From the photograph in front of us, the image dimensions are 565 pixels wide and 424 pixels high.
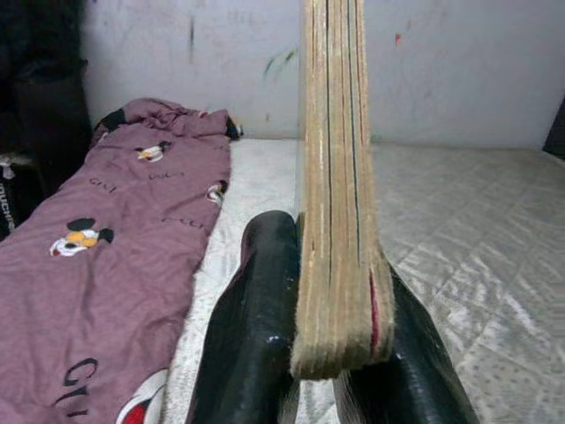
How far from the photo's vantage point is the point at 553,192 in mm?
1132

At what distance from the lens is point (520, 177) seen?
123.0 centimetres

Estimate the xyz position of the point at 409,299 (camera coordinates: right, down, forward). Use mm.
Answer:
(24, 17, 69)

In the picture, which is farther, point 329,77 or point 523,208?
point 523,208

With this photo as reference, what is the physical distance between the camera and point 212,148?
1.164 meters

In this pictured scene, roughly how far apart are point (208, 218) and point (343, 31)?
2.520 feet

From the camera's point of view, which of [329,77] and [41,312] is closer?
[329,77]

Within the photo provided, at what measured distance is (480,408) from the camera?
1.562ft

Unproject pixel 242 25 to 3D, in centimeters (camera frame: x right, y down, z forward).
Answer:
(-14.8, -64.8, 123.6)

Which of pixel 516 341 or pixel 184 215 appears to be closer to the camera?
pixel 516 341

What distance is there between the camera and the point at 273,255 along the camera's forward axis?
0.073 metres

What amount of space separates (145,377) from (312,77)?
48.3 cm

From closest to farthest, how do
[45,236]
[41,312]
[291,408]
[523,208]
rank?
[291,408], [41,312], [45,236], [523,208]

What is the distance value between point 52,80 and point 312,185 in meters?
1.201

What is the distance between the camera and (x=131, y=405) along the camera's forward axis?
42.2cm

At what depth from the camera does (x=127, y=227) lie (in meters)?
0.764

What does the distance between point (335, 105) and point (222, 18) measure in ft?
4.375

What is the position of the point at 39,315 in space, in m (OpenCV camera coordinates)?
(-0.380, 0.161, 0.552)

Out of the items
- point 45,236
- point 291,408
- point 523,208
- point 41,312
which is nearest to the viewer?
point 291,408

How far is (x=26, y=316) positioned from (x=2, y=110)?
0.719 m

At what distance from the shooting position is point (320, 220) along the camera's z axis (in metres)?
0.065

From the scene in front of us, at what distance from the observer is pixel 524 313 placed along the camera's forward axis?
0.640 metres

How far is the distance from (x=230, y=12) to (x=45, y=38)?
571 mm
